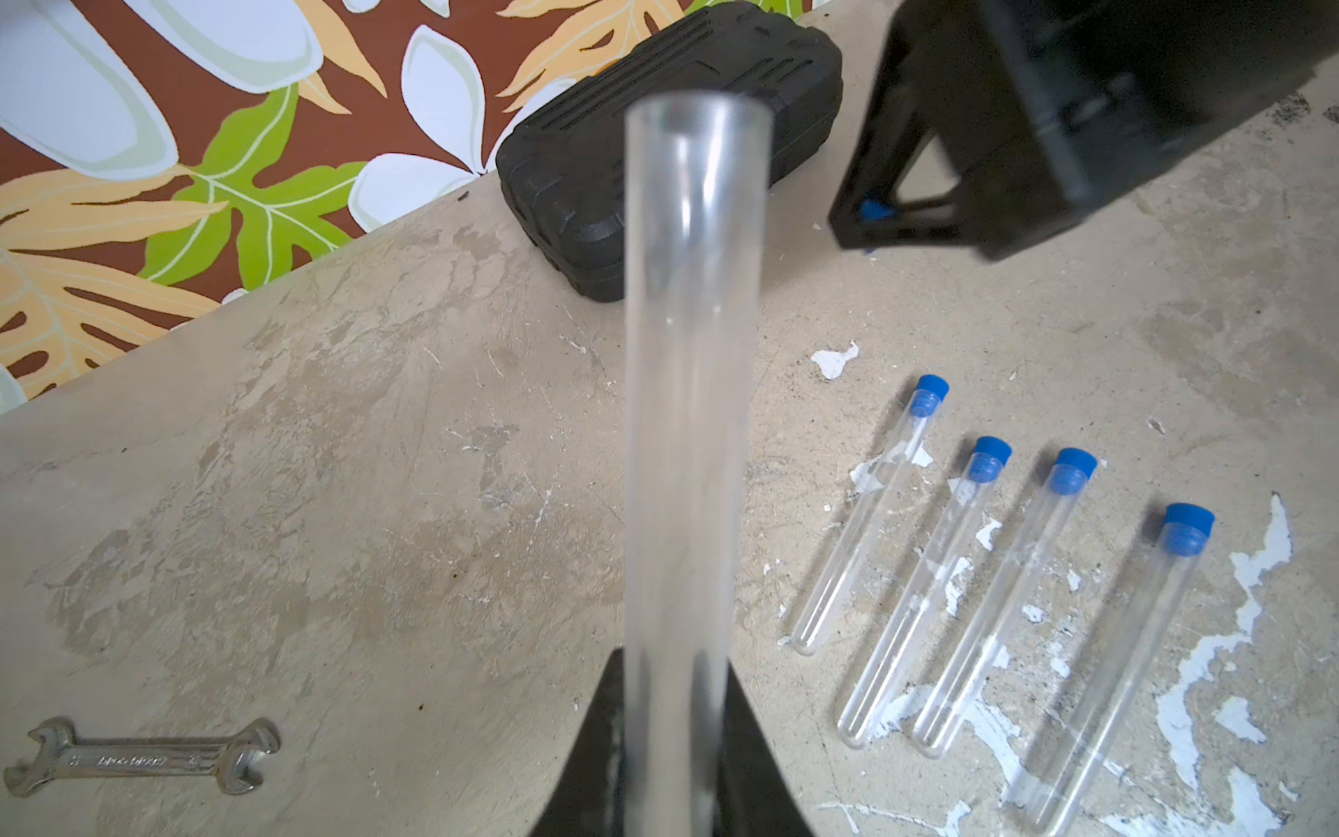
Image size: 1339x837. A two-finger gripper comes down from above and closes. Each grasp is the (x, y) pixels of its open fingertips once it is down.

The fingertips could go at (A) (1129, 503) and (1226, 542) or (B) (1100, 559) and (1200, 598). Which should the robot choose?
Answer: A

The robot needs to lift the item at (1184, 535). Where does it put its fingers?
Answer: [[1131, 513], [1220, 556]]

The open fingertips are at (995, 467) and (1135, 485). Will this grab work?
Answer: No

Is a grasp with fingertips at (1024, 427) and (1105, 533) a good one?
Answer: Yes

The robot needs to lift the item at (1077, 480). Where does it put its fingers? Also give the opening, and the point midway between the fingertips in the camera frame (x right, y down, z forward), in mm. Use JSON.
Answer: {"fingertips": [[1027, 456], [1101, 501]], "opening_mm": 37, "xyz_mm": [207, 32, 245]}

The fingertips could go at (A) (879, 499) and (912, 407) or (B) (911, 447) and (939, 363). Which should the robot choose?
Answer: B

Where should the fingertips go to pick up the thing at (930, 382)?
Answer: [[892, 389], [957, 418]]

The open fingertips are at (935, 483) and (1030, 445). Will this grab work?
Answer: Yes

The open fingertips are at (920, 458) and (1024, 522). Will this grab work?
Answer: No

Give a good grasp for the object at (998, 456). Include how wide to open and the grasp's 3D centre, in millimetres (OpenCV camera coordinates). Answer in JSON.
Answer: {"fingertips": [[947, 449], [1021, 483]], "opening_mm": 37, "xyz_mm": [170, 27, 253]}

